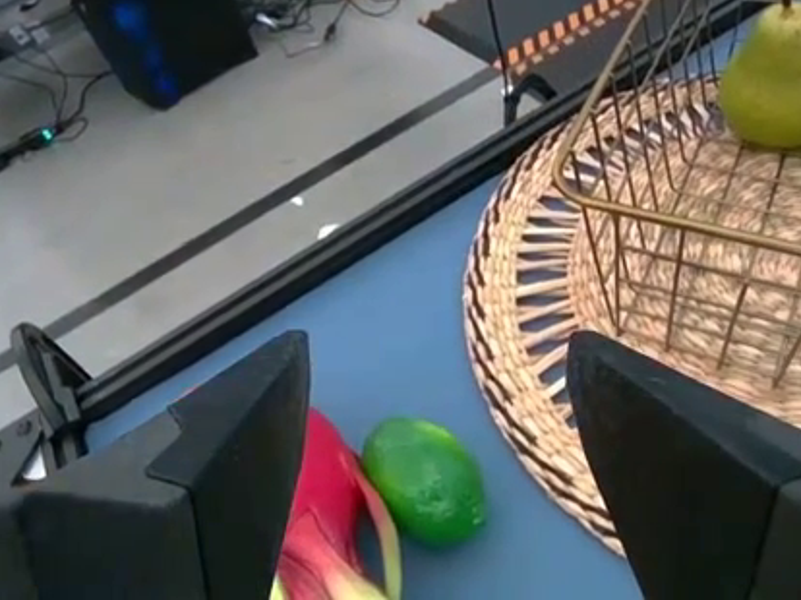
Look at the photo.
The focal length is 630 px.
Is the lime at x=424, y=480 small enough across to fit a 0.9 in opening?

no

